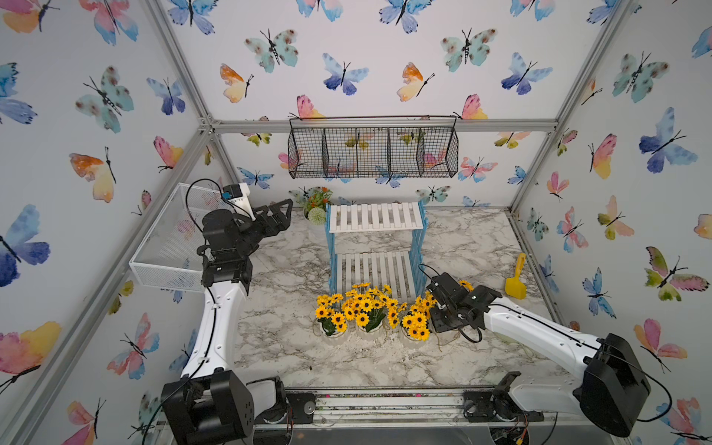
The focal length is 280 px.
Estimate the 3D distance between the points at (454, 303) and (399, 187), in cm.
66.6
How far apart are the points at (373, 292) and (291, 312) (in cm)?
31.4
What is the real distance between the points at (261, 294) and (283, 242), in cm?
23.1
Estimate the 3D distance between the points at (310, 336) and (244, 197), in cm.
48.3
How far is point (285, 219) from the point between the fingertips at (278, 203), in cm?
7.9
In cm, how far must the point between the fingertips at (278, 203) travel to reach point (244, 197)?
11.1
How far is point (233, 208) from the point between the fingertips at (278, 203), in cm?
13.4
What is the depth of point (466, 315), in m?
0.584
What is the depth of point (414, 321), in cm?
72.5
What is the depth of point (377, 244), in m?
1.116
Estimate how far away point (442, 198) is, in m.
1.239
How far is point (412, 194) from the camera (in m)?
1.218
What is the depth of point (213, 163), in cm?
101.7
